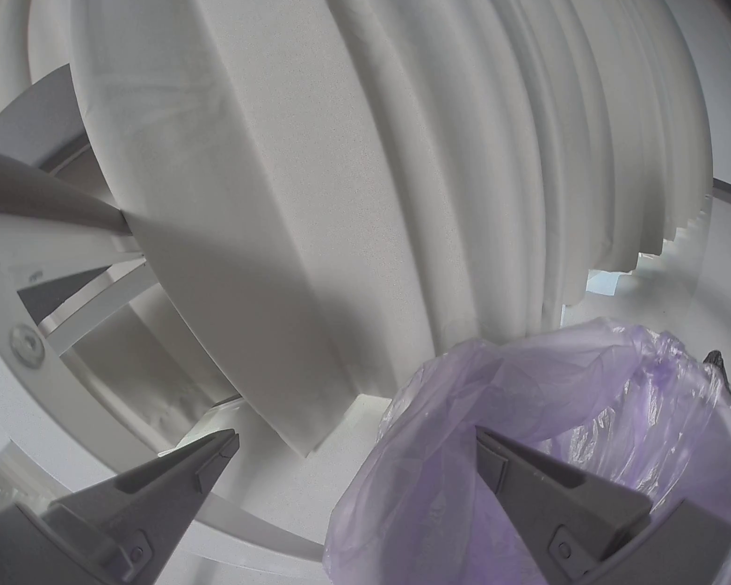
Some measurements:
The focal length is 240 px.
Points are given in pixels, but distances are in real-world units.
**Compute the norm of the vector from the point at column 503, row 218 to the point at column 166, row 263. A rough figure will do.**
about 37 cm

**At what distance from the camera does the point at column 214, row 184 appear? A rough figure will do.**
about 21 cm

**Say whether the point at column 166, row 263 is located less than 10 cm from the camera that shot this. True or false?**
false

